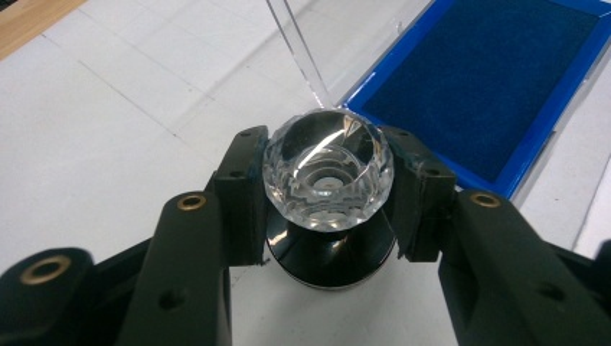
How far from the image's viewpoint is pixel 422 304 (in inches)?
4.92

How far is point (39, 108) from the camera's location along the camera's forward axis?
0.194m

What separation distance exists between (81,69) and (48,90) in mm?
24

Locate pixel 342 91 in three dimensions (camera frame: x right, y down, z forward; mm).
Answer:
(20, -46, 175)

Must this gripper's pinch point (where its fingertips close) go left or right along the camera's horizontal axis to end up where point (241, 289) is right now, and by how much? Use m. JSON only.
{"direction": "left", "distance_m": 0.033}

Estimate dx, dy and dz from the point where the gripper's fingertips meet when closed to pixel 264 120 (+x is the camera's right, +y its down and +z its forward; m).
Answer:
(-0.028, -0.025, 0.065)

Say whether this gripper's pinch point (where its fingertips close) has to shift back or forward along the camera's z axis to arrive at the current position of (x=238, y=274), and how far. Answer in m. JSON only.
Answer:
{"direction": "forward", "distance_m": 0.030}

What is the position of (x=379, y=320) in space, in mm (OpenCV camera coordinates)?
(29, 59, 124)

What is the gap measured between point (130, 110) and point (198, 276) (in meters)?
0.165

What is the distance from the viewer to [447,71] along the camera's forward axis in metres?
0.155

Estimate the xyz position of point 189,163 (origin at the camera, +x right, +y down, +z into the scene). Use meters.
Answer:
(-0.062, -0.005, 0.165)

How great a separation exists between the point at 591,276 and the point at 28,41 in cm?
32.6

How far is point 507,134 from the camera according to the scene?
13.7 cm

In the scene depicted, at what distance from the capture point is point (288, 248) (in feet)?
0.343

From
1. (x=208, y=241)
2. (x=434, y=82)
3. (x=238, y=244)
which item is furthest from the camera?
(x=434, y=82)

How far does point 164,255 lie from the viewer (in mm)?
60

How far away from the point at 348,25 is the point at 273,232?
0.150m

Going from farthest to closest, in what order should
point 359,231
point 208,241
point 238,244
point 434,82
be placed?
point 434,82 > point 359,231 > point 238,244 > point 208,241

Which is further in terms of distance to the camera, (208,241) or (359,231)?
(359,231)

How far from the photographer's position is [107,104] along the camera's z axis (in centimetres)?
18.9

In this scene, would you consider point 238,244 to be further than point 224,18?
No

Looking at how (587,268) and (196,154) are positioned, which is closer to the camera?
(587,268)

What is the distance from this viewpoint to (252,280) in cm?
13.6

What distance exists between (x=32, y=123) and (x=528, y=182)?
0.900 ft

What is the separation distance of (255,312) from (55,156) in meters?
0.146

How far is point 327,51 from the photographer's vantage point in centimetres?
19.0

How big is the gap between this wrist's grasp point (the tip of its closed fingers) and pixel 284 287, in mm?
61
